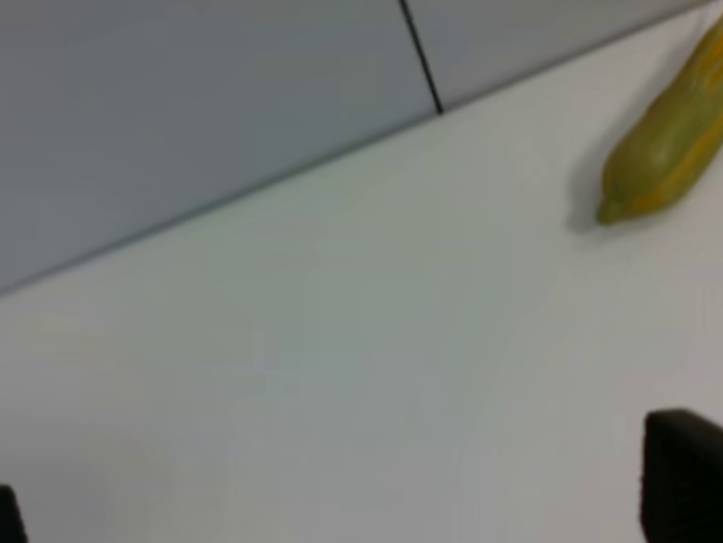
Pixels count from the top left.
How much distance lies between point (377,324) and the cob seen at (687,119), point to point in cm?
Roughly 22.9 centimeters
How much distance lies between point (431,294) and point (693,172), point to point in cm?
Roughly 17.6 centimeters
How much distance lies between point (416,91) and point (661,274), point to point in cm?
Roughly 20.1 centimeters
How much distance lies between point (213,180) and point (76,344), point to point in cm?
Roughly 16.3 centimeters
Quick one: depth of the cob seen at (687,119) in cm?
Roughly 50.0 centimeters
